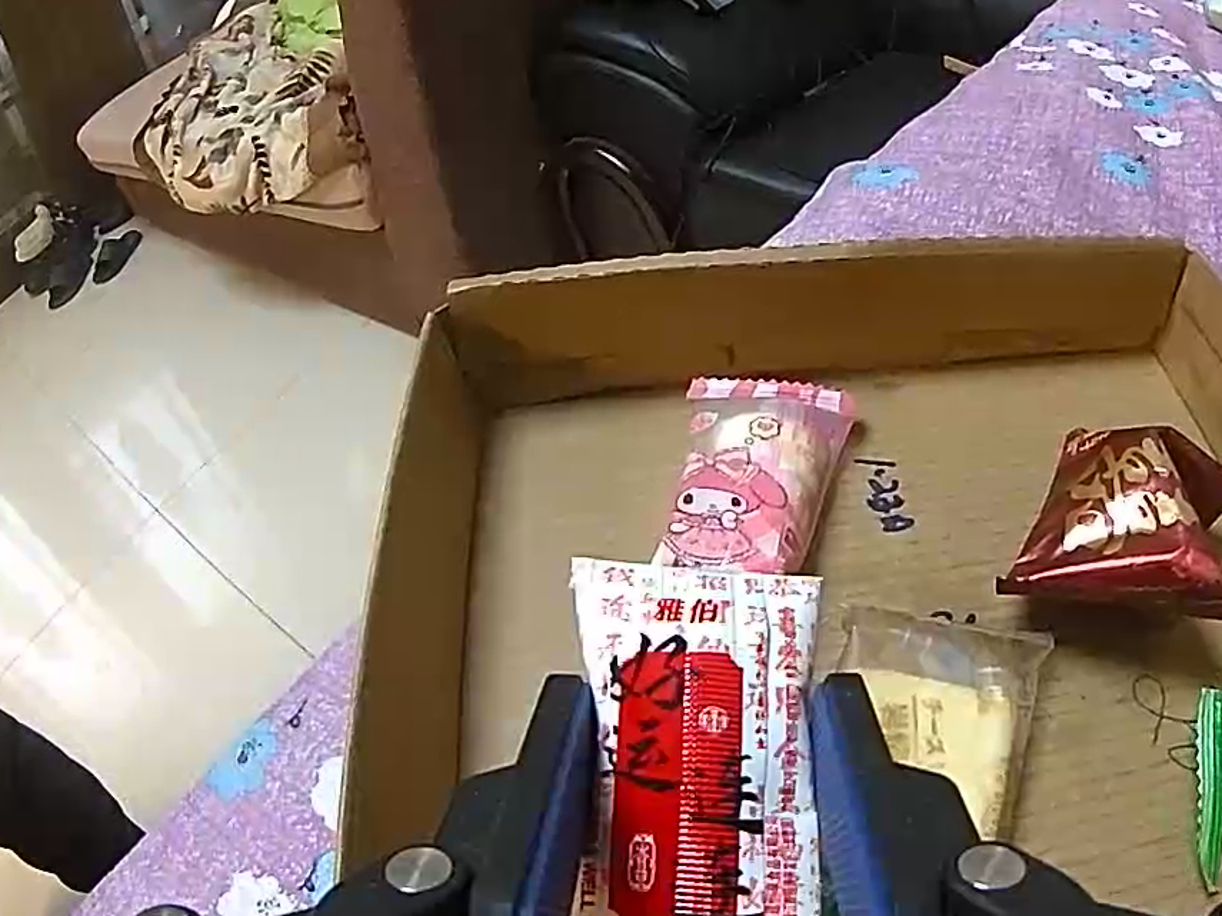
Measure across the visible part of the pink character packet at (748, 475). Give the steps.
Actual span ≈ 3.3 cm
Endpoints: (683, 462), (829, 493)
Apparent span = sqrt((829 - 683)^2 + (493 - 462)^2) = 149 px
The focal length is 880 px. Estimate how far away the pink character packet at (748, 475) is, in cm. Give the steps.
Depth = focal length * actual span / apparent span = 880 * 3.3 / 149 = 19.5 cm
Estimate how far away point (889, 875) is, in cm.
7.9
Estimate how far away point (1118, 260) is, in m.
0.214
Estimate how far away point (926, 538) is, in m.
0.197
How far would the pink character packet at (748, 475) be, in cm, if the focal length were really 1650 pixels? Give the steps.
Depth = focal length * actual span / apparent span = 1650 * 3.3 / 149 = 36.5 cm
